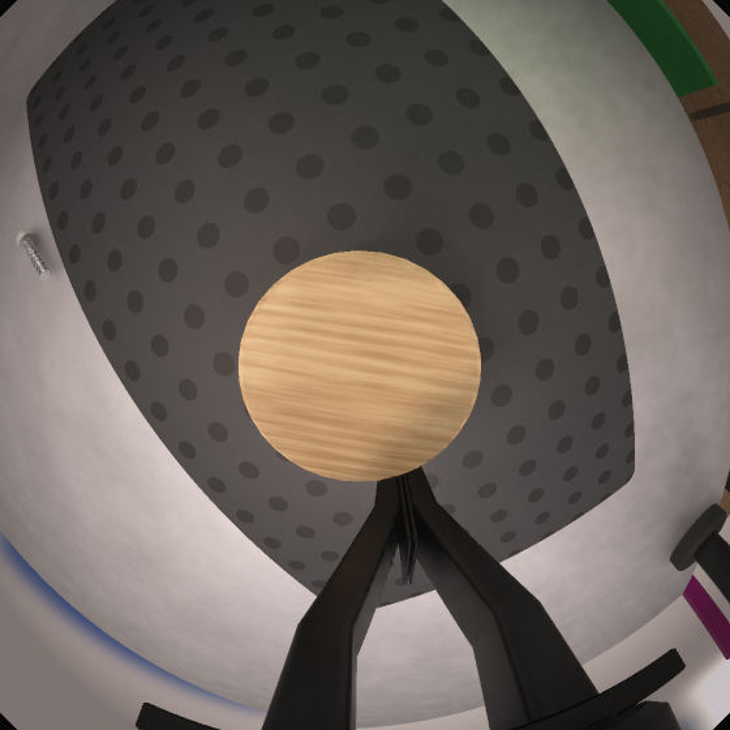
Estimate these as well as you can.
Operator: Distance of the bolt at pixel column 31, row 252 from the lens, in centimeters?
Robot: 8.7 cm
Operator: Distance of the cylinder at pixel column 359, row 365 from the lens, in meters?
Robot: 0.064 m
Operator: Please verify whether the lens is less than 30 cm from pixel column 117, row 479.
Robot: yep
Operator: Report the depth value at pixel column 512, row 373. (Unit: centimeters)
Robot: 11.4 cm
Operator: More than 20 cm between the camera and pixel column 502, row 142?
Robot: nope
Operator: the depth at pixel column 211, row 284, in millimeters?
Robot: 103 mm
